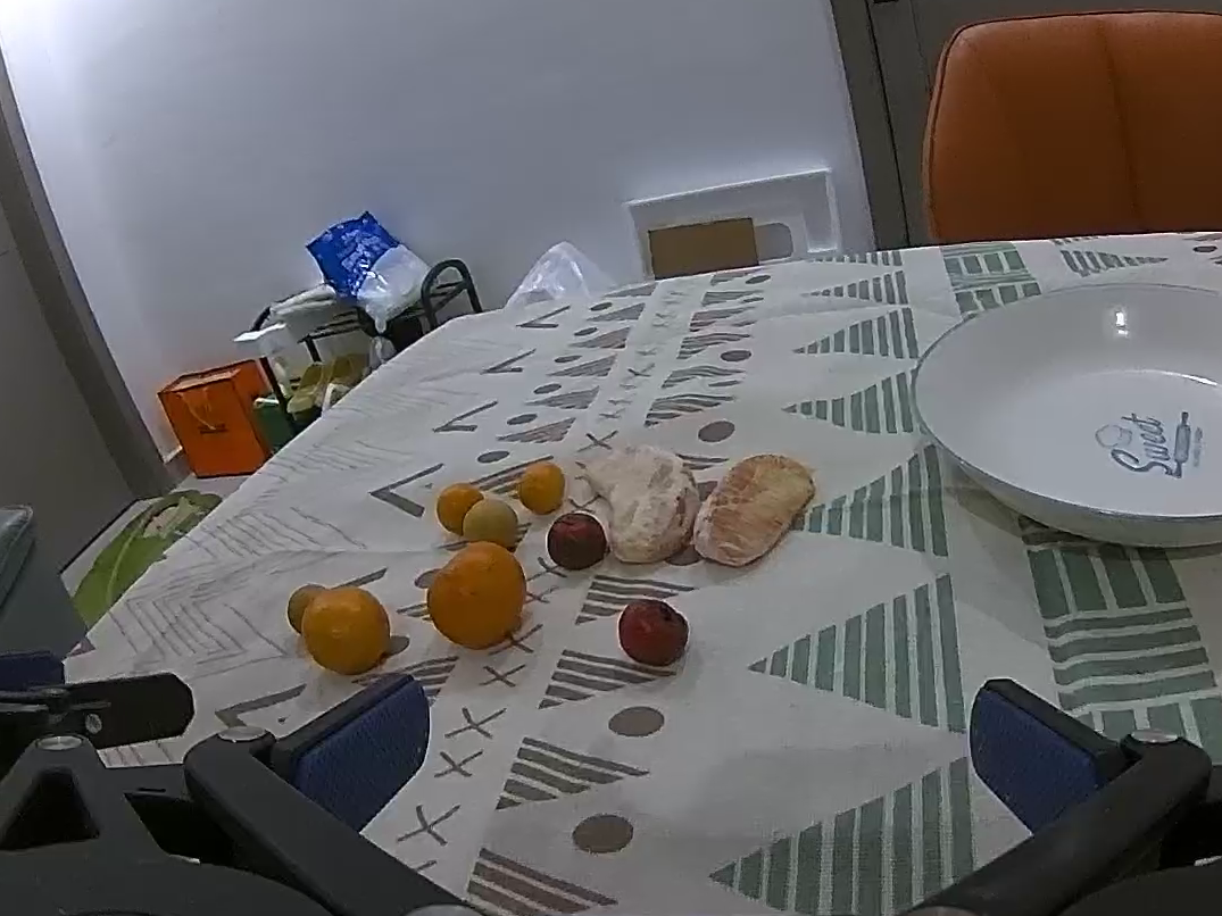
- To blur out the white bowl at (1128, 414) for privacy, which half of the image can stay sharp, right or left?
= left
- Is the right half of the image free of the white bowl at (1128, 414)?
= no
